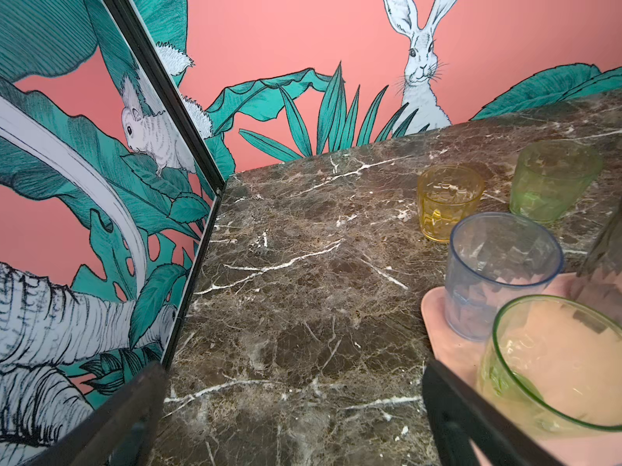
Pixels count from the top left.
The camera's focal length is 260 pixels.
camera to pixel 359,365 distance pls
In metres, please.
0.350 metres
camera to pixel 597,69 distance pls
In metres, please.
0.577 metres
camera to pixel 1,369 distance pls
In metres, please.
0.242 metres
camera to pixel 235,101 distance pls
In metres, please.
0.587 metres
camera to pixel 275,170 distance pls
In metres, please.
0.674 metres
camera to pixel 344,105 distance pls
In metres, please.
0.605 metres
